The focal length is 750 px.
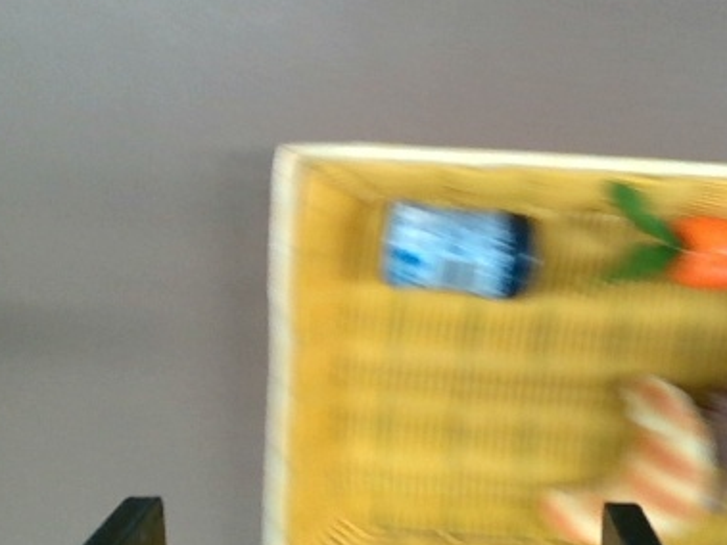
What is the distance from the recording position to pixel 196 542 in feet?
1.64

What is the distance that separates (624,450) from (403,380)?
0.475 feet

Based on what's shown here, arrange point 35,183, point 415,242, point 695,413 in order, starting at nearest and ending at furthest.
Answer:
point 415,242 < point 695,413 < point 35,183

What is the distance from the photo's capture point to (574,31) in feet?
1.33

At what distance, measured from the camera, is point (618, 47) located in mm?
406

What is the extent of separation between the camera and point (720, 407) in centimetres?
41.9

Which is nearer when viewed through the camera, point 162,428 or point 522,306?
point 522,306

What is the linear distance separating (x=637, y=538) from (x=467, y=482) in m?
0.35

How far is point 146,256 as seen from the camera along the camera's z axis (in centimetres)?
46.1

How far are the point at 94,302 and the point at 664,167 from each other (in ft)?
1.12

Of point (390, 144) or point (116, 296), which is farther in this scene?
point (116, 296)

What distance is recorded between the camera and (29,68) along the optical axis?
1.458 ft

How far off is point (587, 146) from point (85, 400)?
346 mm

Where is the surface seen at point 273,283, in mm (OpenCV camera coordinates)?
(-53, 6, 457)

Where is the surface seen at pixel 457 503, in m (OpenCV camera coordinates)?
(0.061, 0.147, 0.475)

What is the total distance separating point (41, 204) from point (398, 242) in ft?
0.73

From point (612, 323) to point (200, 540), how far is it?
0.30 m

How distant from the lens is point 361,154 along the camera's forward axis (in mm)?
361

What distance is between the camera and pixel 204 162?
1.459 feet

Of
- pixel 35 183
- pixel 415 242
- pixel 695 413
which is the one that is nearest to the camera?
pixel 415 242

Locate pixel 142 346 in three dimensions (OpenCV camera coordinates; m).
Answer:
(-0.134, 0.045, 0.474)

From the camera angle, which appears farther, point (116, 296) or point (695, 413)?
point (116, 296)

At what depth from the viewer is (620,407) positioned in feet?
1.47
